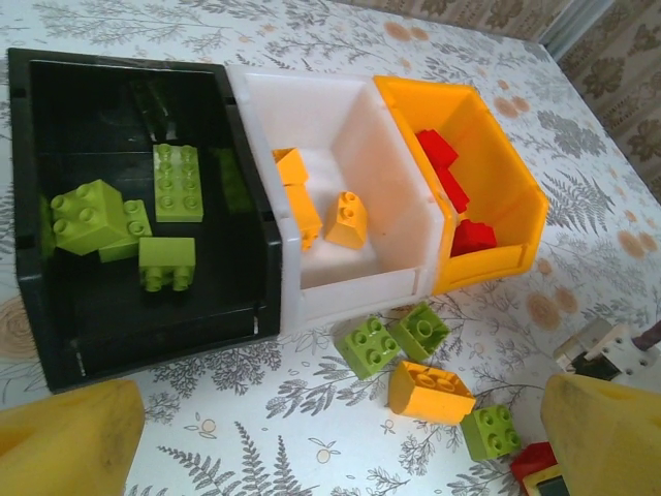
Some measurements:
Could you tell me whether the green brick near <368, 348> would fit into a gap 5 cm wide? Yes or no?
Yes
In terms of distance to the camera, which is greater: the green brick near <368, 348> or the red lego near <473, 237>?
The red lego
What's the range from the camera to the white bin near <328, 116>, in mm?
Around 341 mm
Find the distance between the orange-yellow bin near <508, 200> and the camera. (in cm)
Around 36.2 cm
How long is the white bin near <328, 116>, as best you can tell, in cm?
Around 18.1 cm
